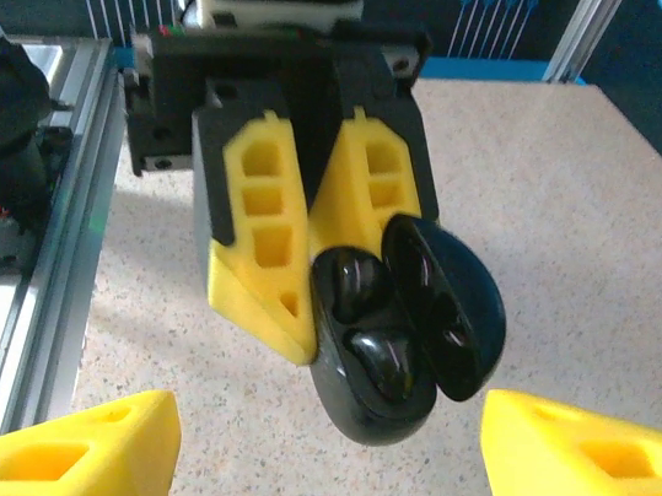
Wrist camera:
Is the point at 210,84 at a shallower depth than the point at 507,296?
Answer: yep
distance from the point at 14,267 to the point at 210,84?
Answer: ~369 mm
hey which is further back, the point at 253,247 or the point at 14,267
Answer: the point at 14,267
Estimate how far from the lens the point at 161,254 is.
Answer: ~443 mm
depth of the point at 240,484
Answer: ~329 mm
